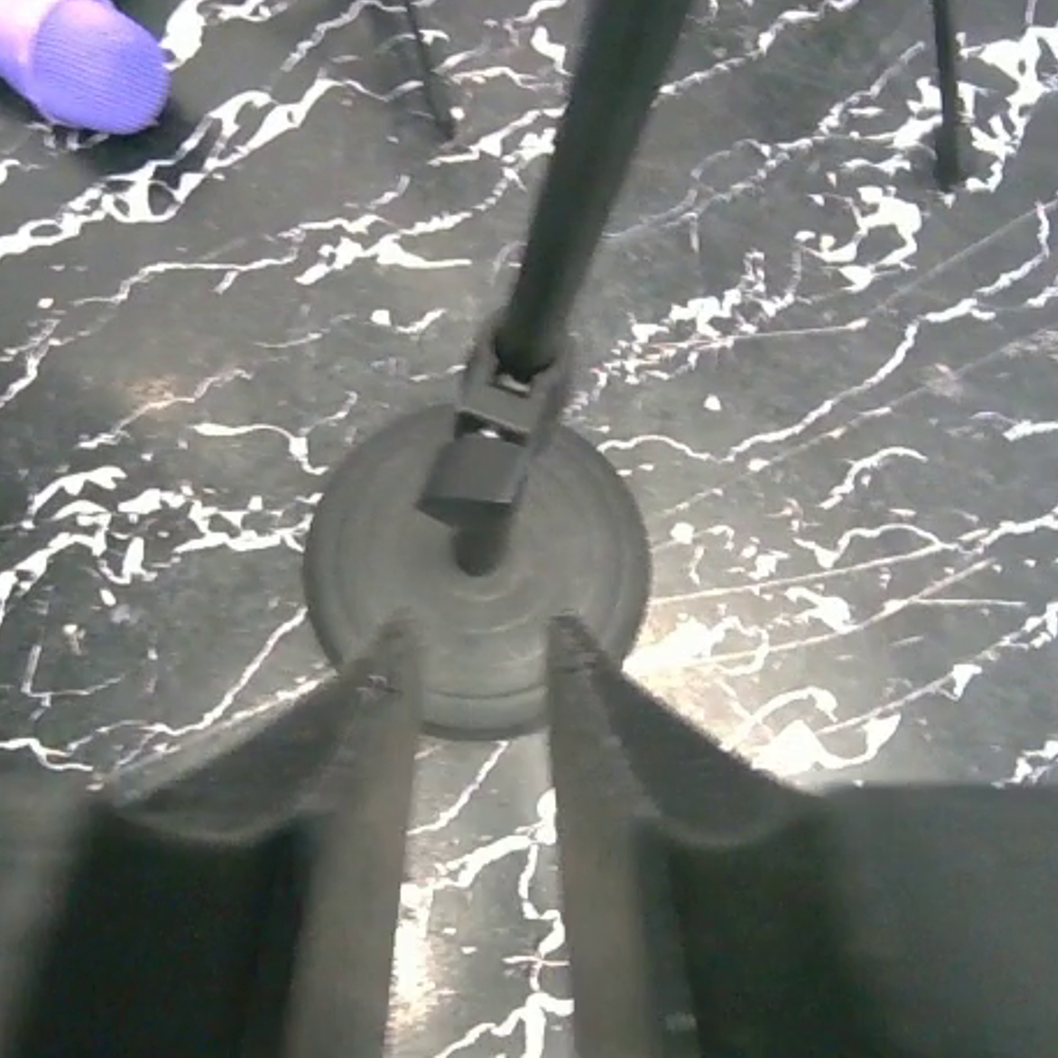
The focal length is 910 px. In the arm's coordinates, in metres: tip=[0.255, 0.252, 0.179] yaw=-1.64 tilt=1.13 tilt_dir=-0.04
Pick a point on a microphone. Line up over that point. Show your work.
Microphone: at (65, 49)
Spot straight below the gripper: (514, 694)
Offset right in the image ≈ -0.160 m
Offset up in the image ≈ 0.226 m
Image right, in the arm's axes = (cos(yaw), sin(yaw)) = (cos(-1.64), sin(-1.64)) = (-0.069, -0.998)
Image up, in the arm's axes = (-sin(yaw), cos(yaw)) = (0.998, -0.069)
Move = offset right × image right + offset up × image up = -0.160 × (-0.069, -0.998) + 0.226 × (0.998, -0.069) = (0.237, 0.144) m
New position = tip + move = (0.255, 0.252) + (0.237, 0.144) = (0.492, 0.396) m
Distance to move = √(0.237² + 0.144²) = 0.277 m
Lined up to begin with (within 0.02 m)? 0.277 ≥ 0.02, so no
